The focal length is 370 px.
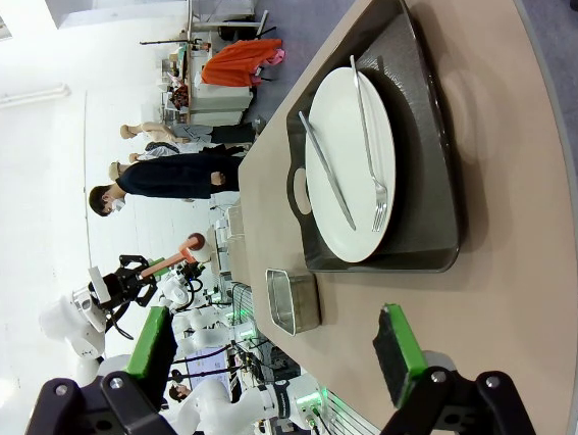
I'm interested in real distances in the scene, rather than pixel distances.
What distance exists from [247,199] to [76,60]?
3809 mm

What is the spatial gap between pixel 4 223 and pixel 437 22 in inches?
195.69

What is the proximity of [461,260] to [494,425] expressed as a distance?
271 mm

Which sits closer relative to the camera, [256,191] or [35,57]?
[256,191]

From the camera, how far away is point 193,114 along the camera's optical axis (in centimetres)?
423.4

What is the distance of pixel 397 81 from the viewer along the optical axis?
384mm

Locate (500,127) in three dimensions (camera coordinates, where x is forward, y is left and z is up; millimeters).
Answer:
(262, -173, 74)

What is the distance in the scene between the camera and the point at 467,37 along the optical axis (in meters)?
0.276

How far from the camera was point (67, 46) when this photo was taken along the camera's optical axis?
335.0 centimetres

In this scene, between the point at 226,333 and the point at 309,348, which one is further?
the point at 226,333

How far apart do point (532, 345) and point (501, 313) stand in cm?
4.3

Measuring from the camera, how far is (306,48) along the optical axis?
2685 mm

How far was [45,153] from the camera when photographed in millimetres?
3846

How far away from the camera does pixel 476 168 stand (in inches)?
11.60

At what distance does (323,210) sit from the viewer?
570 mm

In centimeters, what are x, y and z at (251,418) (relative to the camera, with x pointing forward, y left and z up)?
(102.1, 11.4, -61.9)

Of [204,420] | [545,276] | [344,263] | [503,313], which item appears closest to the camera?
[545,276]

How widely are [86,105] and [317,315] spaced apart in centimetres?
455.9

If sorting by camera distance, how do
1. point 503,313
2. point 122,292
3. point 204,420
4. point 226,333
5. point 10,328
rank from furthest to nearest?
point 10,328, point 226,333, point 204,420, point 122,292, point 503,313

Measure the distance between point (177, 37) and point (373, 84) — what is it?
408.6 centimetres

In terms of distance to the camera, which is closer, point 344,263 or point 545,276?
point 545,276

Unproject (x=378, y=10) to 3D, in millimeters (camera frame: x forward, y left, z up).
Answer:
(353, -99, 226)

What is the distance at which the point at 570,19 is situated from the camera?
2.468ft
